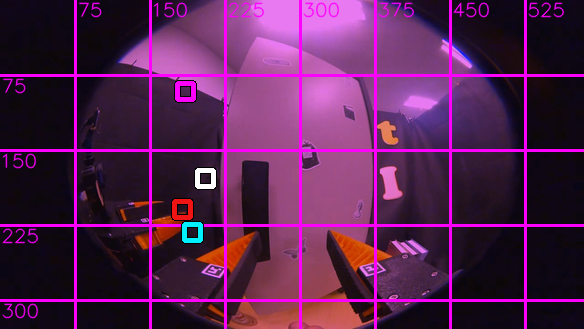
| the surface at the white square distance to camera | 827 mm. |
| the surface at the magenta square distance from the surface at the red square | 980 mm. |
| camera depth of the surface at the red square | 722 mm. |
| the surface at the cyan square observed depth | 719 mm. |
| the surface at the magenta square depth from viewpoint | 734 mm. |
